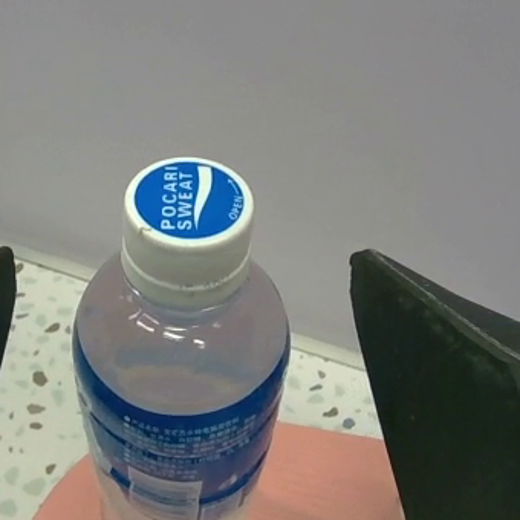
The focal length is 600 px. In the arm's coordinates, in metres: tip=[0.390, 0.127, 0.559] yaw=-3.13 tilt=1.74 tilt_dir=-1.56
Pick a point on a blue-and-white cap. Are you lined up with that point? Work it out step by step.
Blue-and-white cap: at (185, 205)
Going straight down, the gripper lands at: (180, 263)
Error right in the picture: about 0.001 m
Error up in the picture: about -0.003 m
Picture right, in the arm's axes = (cos(yaw), sin(yaw)) = (cos(-3.13), sin(-3.13)) = (-1.000, -0.012)
Picture up, in the arm's axes = (-sin(yaw), cos(yaw)) = (0.012, -1.000)
Move = error right * picture right + error up * picture up = 0.001 * (-1.000, -0.012) + (-0.003) * (0.012, -1.000) = (-0.001, 0.003) m
Goal = tip + move = (0.390, 0.127) + (-0.001, 0.003) = (0.389, 0.130) m
Distance to move = sqrt((-0.001)^2 + 0.003^2) = 0.003 m
Lined up (within 0.02 m)? 0.003 < 0.02, so yes
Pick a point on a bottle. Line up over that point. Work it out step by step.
Bottle: at (182, 328)
Going straight down, the gripper lands at: (180, 263)
Error right in the picture: about 0.001 m
Error up in the picture: about -0.012 m
Picture right, in the arm's axes = (cos(yaw), sin(yaw)) = (cos(-3.13), sin(-3.13)) = (-1.000, -0.012)
Picture up, in the arm's axes = (-sin(yaw), cos(yaw)) = (0.012, -1.000)
Move = error right * picture right + error up * picture up = 0.001 * (-1.000, -0.012) + (-0.012) * (0.012, -1.000) = (-0.001, 0.012) m
Goal = tip + move = (0.390, 0.127) + (-0.001, 0.012) = (0.389, 0.139) m
Distance to move = sqrt((-0.001)^2 + 0.012^2) = 0.012 m
Lined up already (within 0.02 m)? 0.012 < 0.02, so yes
